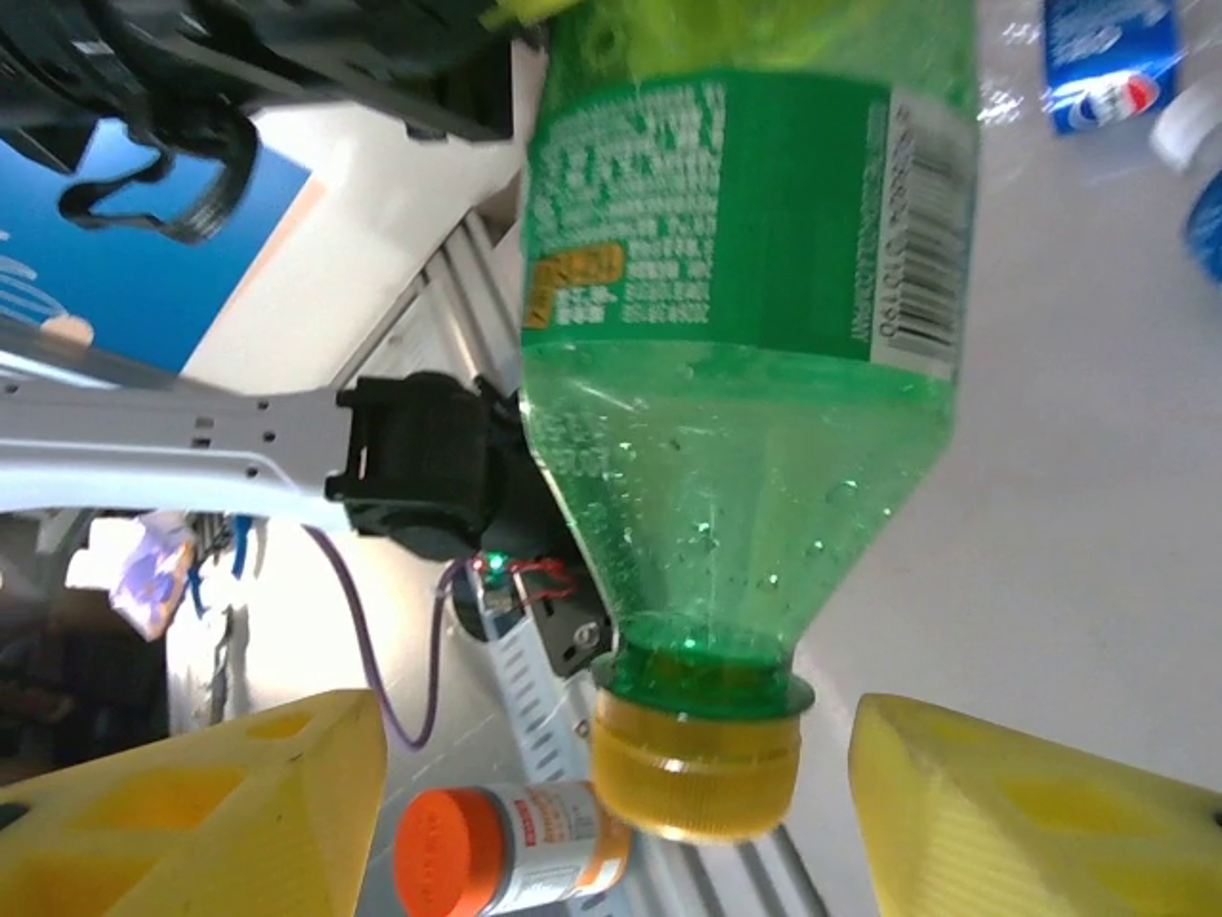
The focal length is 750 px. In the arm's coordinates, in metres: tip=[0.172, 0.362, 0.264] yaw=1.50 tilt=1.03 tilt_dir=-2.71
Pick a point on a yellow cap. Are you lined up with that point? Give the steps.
Yellow cap: at (695, 768)
Spot straight below the gripper: (633, 727)
Offset right in the picture: about 0.007 m
Offset up in the picture: about -0.004 m
Picture right, in the arm's axes = (cos(yaw), sin(yaw)) = (cos(1.50), sin(1.50)) = (0.071, 0.997)
Picture up, in the arm's axes = (-sin(yaw), cos(yaw)) = (-0.997, 0.071)
Move = offset right * picture right + offset up * picture up = 0.007 * (0.071, 0.997) + (-0.004) * (-0.997, 0.071) = (0.004, 0.007) m
Goal = tip + move = (0.172, 0.362) + (0.004, 0.007) = (0.176, 0.369) m
Distance to move = sqrt(0.004^2 + 0.007^2) = 0.008 m
Lined up (within 0.02 m)? 0.008 < 0.02, so yes
